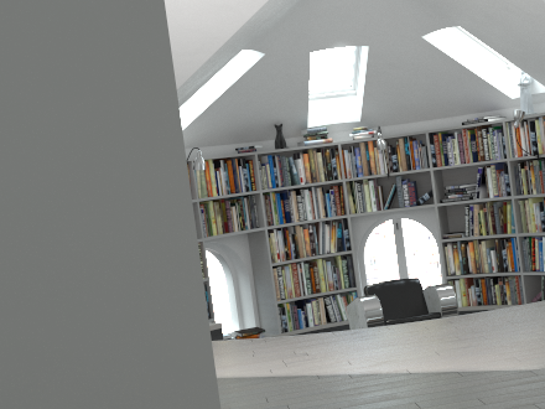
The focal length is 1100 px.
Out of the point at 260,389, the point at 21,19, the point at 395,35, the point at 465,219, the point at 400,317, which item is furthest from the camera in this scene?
the point at 465,219

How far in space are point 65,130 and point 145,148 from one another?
0.77ft

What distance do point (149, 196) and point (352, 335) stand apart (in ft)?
13.0

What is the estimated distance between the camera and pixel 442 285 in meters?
9.43

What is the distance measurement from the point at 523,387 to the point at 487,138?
6.49 metres

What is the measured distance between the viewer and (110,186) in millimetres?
3280

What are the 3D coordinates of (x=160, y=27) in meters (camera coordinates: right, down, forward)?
(-0.33, -0.52, 3.29)

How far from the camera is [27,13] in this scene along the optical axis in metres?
3.26

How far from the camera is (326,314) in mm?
11647

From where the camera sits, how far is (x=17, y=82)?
326cm

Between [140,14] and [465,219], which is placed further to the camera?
[465,219]

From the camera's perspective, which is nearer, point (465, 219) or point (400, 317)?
point (400, 317)

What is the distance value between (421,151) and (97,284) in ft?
27.7

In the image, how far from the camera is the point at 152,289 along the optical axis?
10.8 feet

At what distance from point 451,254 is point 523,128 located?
5.20ft

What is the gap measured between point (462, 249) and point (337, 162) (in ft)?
5.25

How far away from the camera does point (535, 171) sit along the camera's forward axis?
10.6 meters

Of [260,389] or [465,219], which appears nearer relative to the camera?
[260,389]

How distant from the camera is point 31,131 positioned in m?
3.26

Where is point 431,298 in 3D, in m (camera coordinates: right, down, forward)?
(1.40, 0.82, 9.54)

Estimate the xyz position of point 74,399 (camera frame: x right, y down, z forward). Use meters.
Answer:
(-0.58, 0.57, 3.28)

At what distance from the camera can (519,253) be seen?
10.8 meters

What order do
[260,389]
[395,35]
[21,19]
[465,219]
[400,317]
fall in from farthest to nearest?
[465,219] > [395,35] > [400,317] > [260,389] > [21,19]
